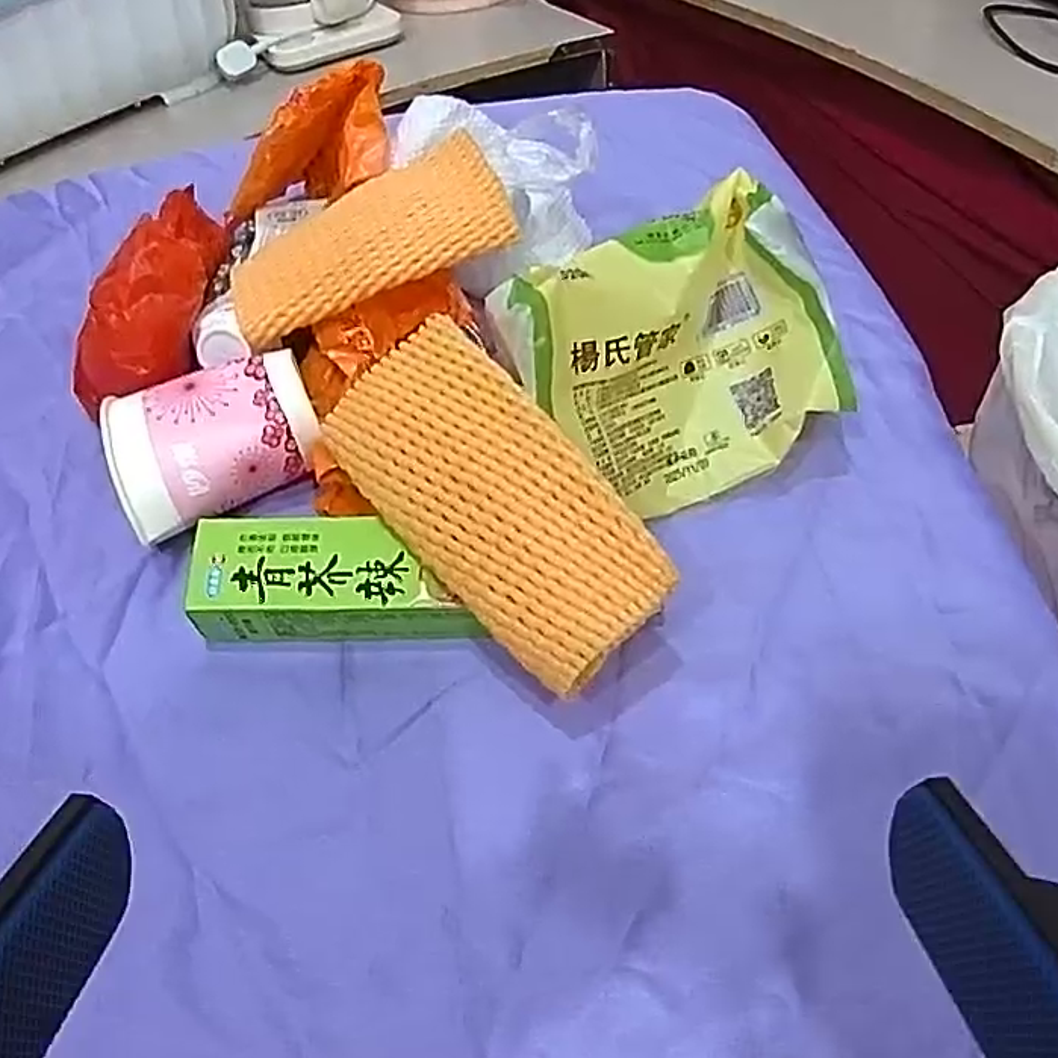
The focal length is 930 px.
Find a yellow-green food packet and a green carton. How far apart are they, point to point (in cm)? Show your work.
Yellow-green food packet: at (690, 360), depth ~ 36.9 cm
Green carton: at (297, 580), depth ~ 32.3 cm
Offset across the image ~ 17.2 cm
Depth offset = 36.9 - 32.3 = 4.6 cm
Total distance = sqrt(offset across the image**2 + depth offset**2) = sqrt(17.2**2 + 4.6**2) = 17.8 cm
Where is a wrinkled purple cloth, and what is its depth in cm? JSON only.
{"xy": [17, 656], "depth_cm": 34.1}
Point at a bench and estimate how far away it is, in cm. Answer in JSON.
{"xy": [350, 977], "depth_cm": 25.5}
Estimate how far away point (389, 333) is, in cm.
41.8
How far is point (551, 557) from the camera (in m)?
0.295
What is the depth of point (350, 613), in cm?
32.1
